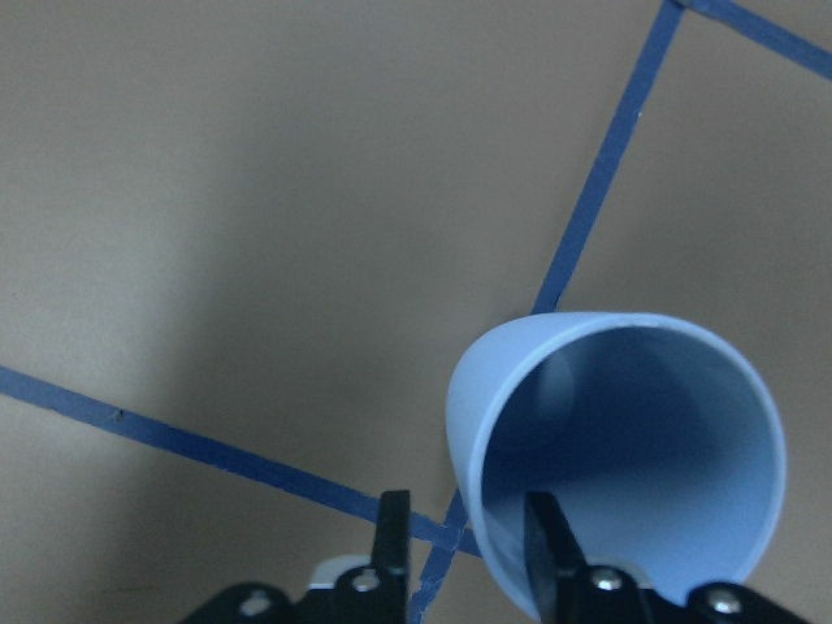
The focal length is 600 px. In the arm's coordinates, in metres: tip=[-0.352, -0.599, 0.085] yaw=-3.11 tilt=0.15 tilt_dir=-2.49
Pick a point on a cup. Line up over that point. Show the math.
Cup: at (633, 416)
Going straight down, the gripper lands at: (466, 530)
Error right in the image ≈ 0.069 m
Error up in the image ≈ 0.019 m
Image right, in the arm's axes = (cos(yaw), sin(yaw)) = (cos(-3.11), sin(-3.11)) = (-1.000, -0.032)
Image up, in the arm's axes = (-sin(yaw), cos(yaw)) = (0.032, -1.000)
Move = error right * image right + error up * image up = 0.069 * (-1.000, -0.032) + 0.019 * (0.032, -1.000) = (-0.068, -0.021) m
Goal = tip + move = (-0.352, -0.599) + (-0.068, -0.021) = (-0.420, -0.620) m
Length of the move = sqrt((-0.068)^2 + (-0.021)^2) = 0.071 m
Lined up before moving (within 0.02 m)? 0.071 >= 0.02, so no
